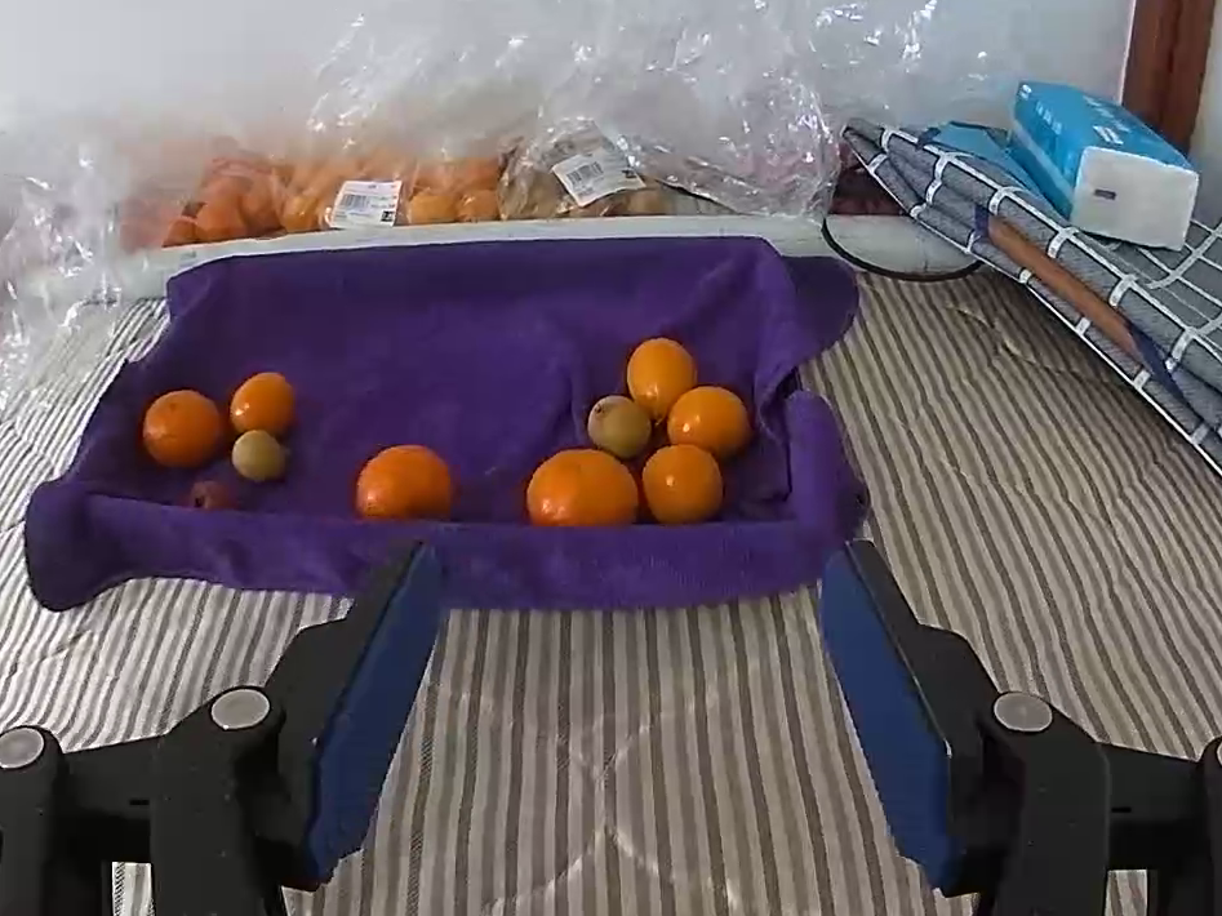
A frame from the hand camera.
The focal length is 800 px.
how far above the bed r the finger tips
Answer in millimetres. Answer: 146 mm
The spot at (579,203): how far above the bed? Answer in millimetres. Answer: 32 mm
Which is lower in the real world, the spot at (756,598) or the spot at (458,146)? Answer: the spot at (756,598)
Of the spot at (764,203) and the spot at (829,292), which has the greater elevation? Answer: the spot at (764,203)
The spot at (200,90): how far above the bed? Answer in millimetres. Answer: 103 mm
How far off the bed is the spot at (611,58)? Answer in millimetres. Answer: 103 mm
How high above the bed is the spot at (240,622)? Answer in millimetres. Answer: 0 mm
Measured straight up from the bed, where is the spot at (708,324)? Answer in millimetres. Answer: 15 mm
